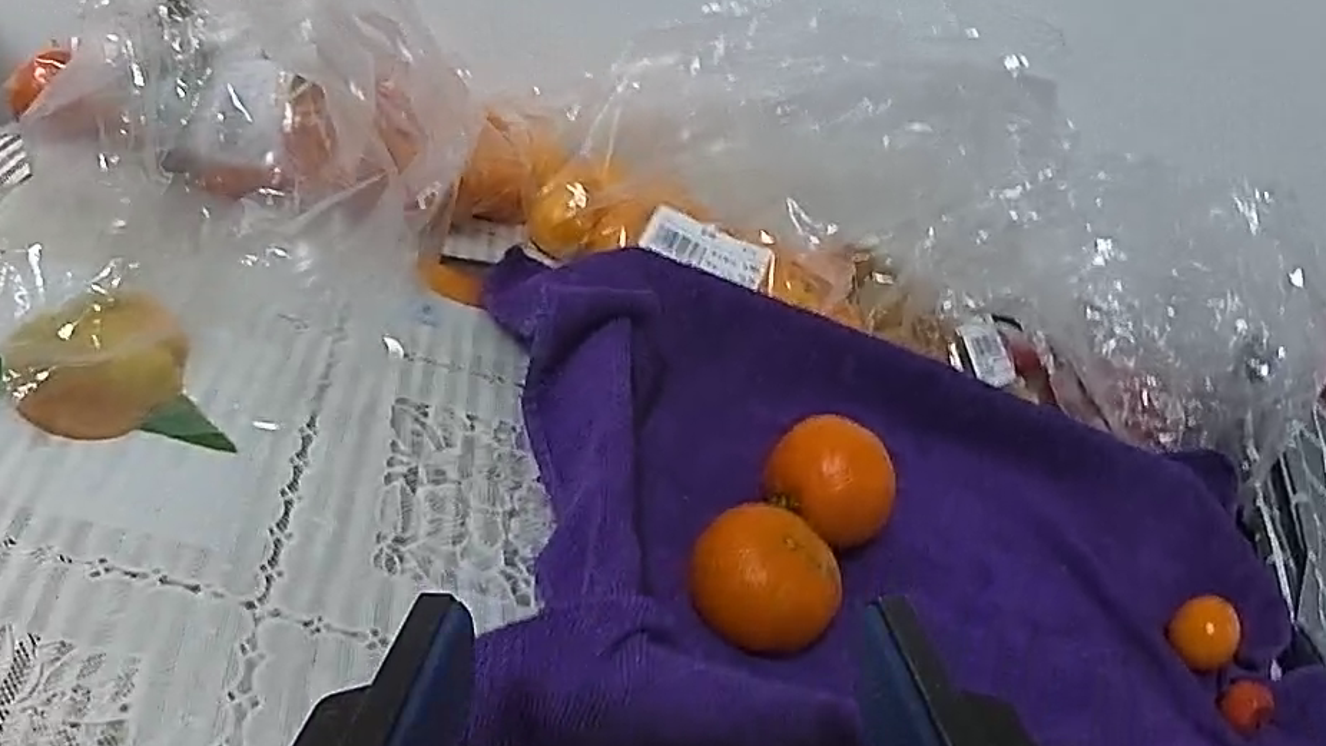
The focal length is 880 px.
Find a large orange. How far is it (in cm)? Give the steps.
Location: (762, 574)
Endpoints: (706, 530), (824, 632)
Size in pixels = √((824 - 706)² + (632 - 530)²) = 156 px
Physical size ≈ 4.1 cm
Depth = focal length · physical size / size in pixels = 880 · 4.1 / 156 = 23.1 cm
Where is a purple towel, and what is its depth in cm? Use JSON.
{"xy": [1040, 549], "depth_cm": 34.2}
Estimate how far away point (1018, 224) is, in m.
0.45
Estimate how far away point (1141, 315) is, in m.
0.46
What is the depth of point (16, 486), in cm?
17.1
